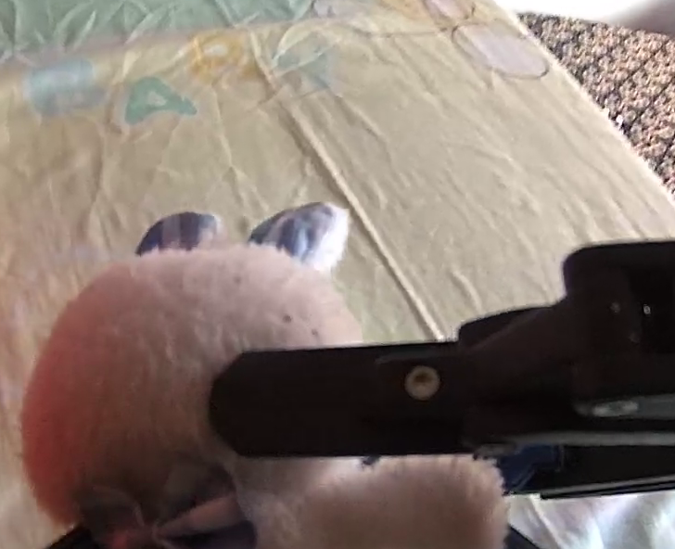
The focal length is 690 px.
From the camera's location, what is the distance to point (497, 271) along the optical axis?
0.963 feet

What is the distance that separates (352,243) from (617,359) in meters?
0.217

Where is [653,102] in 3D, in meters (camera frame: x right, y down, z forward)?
(0.360, -0.204, 0.716)

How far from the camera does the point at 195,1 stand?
39.6cm

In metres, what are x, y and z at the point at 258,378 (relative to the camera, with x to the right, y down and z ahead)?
(-0.013, 0.017, 0.111)

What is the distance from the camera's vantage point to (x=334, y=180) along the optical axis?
31.1 centimetres

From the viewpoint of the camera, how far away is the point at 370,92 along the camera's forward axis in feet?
1.190

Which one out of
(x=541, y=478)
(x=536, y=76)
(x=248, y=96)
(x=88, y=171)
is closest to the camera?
(x=541, y=478)

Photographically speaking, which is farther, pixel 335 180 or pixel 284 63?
pixel 284 63

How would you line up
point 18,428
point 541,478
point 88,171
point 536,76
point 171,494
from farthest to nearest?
point 536,76 > point 88,171 > point 18,428 > point 541,478 > point 171,494

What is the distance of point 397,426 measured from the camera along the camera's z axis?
0.103 m

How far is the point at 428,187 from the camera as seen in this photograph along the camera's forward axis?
0.321 m

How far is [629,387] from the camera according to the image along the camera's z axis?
7.2cm

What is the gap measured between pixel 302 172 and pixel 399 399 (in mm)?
218

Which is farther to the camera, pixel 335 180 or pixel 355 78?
pixel 355 78

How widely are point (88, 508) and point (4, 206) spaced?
192 mm

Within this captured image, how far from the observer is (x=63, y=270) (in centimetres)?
24.7

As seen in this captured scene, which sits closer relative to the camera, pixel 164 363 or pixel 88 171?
pixel 164 363

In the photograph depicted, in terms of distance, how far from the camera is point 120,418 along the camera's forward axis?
0.364ft

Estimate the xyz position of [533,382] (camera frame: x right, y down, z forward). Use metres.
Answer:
(0.026, 0.014, 0.087)

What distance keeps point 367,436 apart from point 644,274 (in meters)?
0.050

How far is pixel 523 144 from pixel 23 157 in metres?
0.254

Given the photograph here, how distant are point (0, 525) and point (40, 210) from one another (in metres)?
0.134
